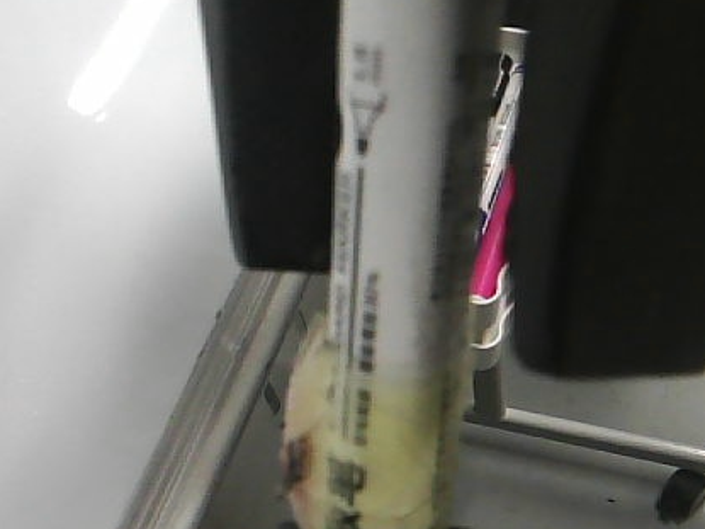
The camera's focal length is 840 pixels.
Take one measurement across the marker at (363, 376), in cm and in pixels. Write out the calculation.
Actual span ≈ 1.9 cm
Opposite edges: (294, 367), (464, 390)
Span in the image = √((464 − 294)² + (390 − 367)²) = 172 px
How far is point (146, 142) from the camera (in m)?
0.214
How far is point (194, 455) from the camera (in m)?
0.211
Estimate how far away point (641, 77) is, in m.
0.077
